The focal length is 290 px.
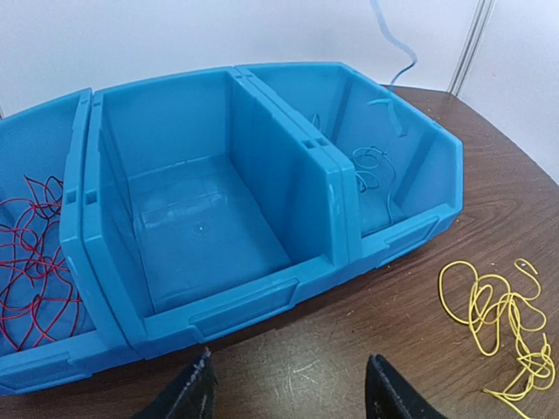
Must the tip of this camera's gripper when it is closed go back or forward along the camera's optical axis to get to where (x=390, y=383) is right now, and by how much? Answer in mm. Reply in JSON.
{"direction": "back", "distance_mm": 23}

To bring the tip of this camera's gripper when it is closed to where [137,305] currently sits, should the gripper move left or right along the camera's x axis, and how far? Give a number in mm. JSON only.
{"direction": "left", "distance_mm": 89}

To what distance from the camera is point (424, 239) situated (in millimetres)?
264

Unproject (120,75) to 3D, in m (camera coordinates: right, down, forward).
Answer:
(-0.323, -0.278, 0.466)

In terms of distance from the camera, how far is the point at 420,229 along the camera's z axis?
9.47 inches

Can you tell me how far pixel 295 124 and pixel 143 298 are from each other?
0.167 m

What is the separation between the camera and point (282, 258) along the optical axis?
0.261 meters

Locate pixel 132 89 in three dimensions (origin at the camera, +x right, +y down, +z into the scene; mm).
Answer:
(-153, -128, 246)

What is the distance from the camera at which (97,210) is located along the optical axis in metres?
0.134

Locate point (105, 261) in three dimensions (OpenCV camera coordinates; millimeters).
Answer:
(-91, 22, 128)

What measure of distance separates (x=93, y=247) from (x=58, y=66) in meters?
0.531

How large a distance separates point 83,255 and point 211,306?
3.19 inches

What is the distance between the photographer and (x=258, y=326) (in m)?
0.218

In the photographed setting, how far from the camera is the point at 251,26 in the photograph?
19.26 inches

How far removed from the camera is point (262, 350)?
205mm

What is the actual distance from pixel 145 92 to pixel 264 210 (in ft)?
0.567

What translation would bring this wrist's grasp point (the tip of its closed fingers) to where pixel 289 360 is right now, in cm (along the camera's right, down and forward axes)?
(0.1, 5.3, 11.0)

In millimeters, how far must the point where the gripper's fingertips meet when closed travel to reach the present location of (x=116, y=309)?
101

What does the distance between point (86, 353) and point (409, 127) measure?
1.098ft

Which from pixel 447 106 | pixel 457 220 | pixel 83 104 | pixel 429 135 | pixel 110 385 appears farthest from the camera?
pixel 447 106

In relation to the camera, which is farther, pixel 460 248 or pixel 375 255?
pixel 460 248

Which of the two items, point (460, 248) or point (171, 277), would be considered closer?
point (171, 277)

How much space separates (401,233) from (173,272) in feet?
0.640

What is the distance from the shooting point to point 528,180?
1.477 ft

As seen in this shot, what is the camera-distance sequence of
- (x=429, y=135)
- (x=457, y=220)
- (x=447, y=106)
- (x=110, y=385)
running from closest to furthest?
(x=110, y=385)
(x=429, y=135)
(x=457, y=220)
(x=447, y=106)

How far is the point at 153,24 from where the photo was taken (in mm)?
421

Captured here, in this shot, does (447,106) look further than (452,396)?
Yes
